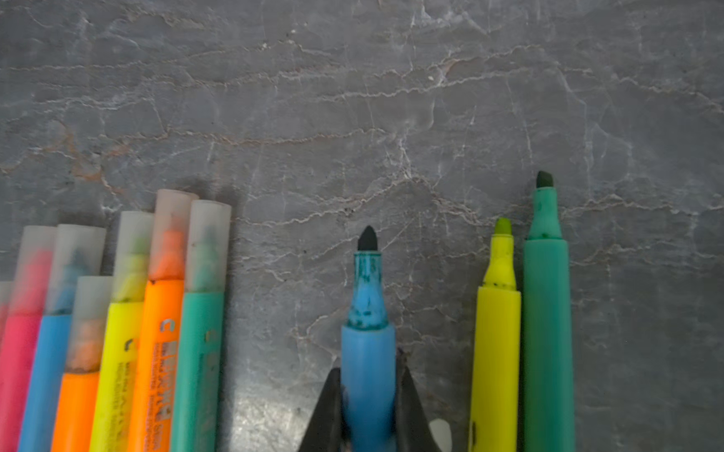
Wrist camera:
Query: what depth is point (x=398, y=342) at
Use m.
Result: 0.115 m
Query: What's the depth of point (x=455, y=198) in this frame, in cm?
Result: 12.0 cm
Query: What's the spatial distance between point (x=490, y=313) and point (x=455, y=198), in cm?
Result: 4.5 cm
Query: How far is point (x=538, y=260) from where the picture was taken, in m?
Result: 0.103 m
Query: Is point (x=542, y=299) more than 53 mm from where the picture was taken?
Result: yes
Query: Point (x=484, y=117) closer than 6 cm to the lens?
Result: no
